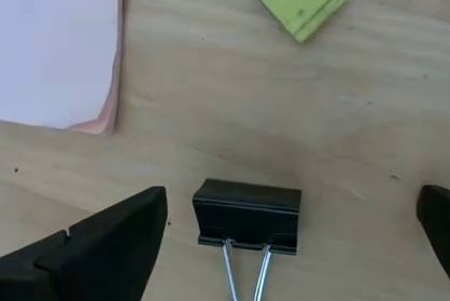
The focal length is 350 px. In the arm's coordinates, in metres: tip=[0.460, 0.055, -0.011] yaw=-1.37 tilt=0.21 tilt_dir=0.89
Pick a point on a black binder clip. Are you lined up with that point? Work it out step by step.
Black binder clip: at (248, 214)
Where the gripper would land: (293, 200)
Gap right in the image ≈ -0.012 m
Gap up in the image ≈ 0.001 m
Image right, in the arm's axes = (cos(yaw), sin(yaw)) = (cos(-1.37), sin(-1.37)) = (0.199, -0.980)
Image up, in the arm's axes = (-sin(yaw), cos(yaw)) = (0.980, 0.199)
Move = gap right × image right + gap up × image up = -0.012 × (0.199, -0.980) + 0.001 × (0.980, 0.199) = (-0.001, 0.012) m
New position = tip + move = (0.460, 0.055) + (-0.001, 0.012) = (0.459, 0.067) m
Distance to move = √((-0.001)² + 0.012²) = 0.012 m
Lined up (within 0.02 m)? 0.012 < 0.02, so yes
